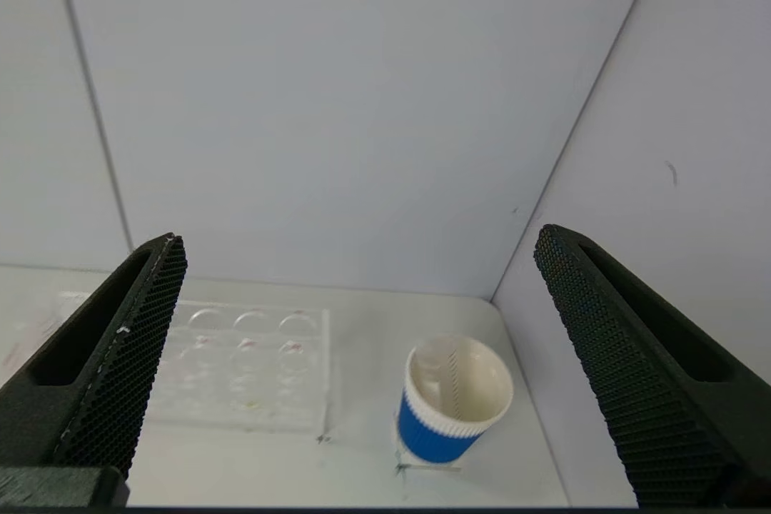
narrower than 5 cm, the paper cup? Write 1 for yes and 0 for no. 0
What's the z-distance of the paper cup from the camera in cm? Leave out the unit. 34.4
